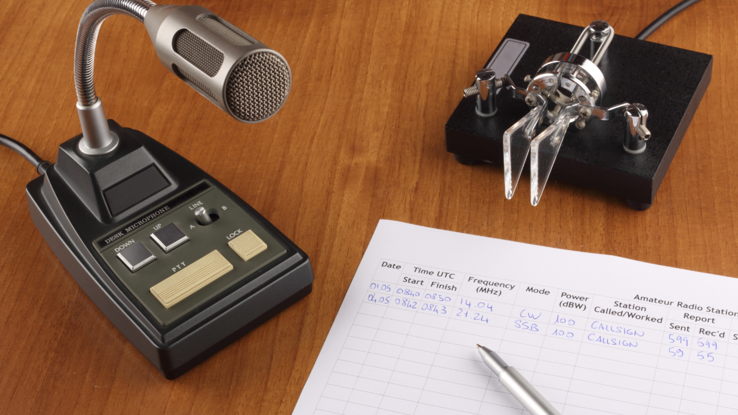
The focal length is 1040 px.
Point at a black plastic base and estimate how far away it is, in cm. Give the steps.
Pixel: (88, 269)
Endpoints: (46, 173), (256, 326)
Apparent size = √((256 − 46)² + (326 − 173)²) = 260 px
Physical size ≈ 14.5 cm
Depth = focal length × physical size ÷ apparent size = 1040 × 14.5 ÷ 260 = 58.0 cm
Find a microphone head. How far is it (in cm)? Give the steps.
Pixel: (219, 60)
Endpoints: (147, 12), (282, 104)
Apparent size = √((282 − 147)² + (104 − 12)²) = 163 px
Physical size ≈ 7.5 cm
Depth = focal length × physical size ÷ apparent size = 1040 × 7.5 ÷ 163 = 47.9 cm
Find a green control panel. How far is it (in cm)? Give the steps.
Pixel: (187, 252)
Endpoints: (113, 271), (268, 233)
Apparent size = √((268 − 113)² + (271 − 233)²) = 160 px
Physical size ≈ 8.8 cm
Depth = focal length × physical size ÷ apparent size = 1040 × 8.8 ÷ 160 = 57.2 cm
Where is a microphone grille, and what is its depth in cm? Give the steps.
Pixel: (257, 86)
Endpoints: (237, 117), (279, 56)
Apparent size = √((279 − 237)² + (117 − 56)²) = 74 px
Physical size ≈ 3.4 cm
Depth = focal length × physical size ÷ apparent size = 1040 × 3.4 ÷ 74 = 47.8 cm
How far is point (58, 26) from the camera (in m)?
0.805
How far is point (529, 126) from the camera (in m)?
0.611
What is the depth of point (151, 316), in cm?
54.8
